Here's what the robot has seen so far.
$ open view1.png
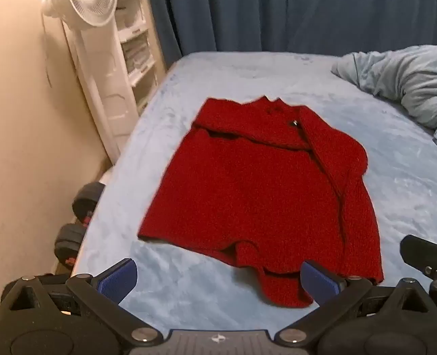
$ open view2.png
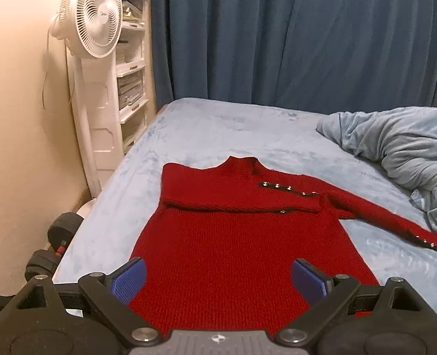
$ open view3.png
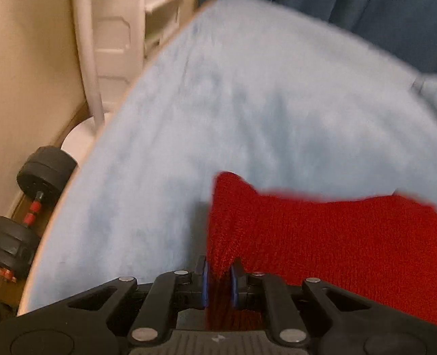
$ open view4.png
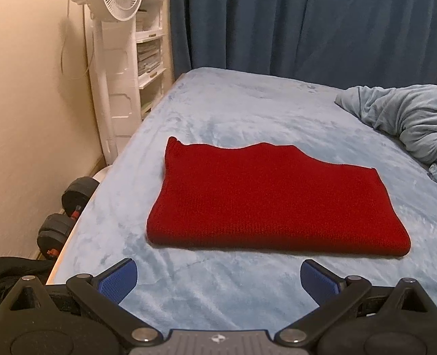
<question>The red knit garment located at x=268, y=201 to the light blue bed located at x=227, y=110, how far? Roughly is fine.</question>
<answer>54 cm</answer>
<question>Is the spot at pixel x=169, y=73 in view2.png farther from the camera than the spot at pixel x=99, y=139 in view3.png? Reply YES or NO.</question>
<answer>YES</answer>
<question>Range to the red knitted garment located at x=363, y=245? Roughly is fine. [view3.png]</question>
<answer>20 cm</answer>
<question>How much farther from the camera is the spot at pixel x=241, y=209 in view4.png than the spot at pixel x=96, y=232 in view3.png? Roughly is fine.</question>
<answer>22 cm</answer>
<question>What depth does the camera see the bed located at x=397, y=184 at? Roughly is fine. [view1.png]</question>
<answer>49 cm</answer>
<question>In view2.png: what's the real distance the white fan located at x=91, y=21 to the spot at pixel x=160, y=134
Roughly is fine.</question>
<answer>53 cm</answer>
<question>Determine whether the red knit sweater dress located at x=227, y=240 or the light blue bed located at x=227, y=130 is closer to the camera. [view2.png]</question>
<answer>the red knit sweater dress</answer>
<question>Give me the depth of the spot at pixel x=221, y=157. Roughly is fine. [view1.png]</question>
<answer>56 cm</answer>
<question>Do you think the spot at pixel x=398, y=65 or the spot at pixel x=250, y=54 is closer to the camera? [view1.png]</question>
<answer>the spot at pixel x=398, y=65</answer>
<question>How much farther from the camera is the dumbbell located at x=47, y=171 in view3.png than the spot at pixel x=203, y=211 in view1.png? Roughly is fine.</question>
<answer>9 cm</answer>
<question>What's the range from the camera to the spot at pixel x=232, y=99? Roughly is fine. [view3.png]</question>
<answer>35 cm</answer>
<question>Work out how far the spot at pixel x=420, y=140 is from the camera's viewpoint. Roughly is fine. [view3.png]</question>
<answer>45 cm</answer>
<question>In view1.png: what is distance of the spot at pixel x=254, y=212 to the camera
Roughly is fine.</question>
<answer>44 cm</answer>
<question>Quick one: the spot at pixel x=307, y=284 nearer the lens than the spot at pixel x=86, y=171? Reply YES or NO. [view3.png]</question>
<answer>YES</answer>
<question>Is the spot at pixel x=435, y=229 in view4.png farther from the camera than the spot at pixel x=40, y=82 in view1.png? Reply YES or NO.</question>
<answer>NO</answer>
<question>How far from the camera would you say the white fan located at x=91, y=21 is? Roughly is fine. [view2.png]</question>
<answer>63 cm</answer>
